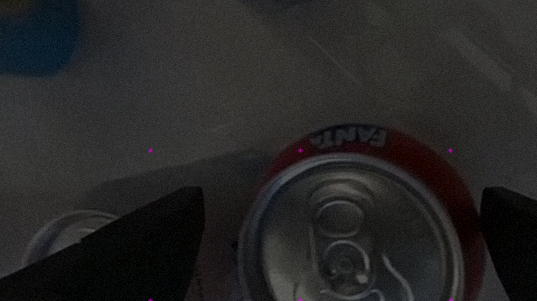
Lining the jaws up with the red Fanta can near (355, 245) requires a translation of 1 millimeter right and 8 millimeters down.
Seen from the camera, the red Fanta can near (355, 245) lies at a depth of 109 millimeters.
